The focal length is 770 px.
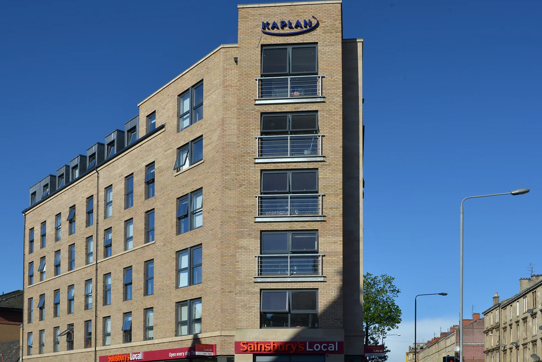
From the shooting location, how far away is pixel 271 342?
3485cm

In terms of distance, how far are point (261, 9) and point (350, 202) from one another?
10.4m

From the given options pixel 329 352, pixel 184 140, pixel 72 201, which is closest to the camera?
pixel 329 352

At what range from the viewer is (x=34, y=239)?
60.2m

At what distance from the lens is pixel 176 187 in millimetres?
41302

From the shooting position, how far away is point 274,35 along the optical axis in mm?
37629

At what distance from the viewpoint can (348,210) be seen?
124 ft

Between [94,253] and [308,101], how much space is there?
20.3 m

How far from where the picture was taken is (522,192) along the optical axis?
118 ft

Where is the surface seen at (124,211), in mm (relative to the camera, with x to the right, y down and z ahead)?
(-8788, 1810, 46502)

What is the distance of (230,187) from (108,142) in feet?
55.7

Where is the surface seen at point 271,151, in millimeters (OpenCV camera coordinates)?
(25, -1410, 37063)

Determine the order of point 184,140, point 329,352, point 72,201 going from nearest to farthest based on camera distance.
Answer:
point 329,352 < point 184,140 < point 72,201

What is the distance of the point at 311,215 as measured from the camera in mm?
35929

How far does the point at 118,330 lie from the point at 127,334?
3.55ft

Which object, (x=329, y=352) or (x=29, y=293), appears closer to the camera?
(x=329, y=352)

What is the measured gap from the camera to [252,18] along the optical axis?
3806cm

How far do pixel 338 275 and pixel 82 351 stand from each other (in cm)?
2141

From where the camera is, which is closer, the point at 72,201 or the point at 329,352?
the point at 329,352

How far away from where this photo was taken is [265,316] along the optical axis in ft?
117

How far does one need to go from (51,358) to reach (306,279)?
86.0ft

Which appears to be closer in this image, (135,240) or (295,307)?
(295,307)

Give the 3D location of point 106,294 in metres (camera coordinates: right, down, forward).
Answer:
(-10.21, 7.04, 47.92)
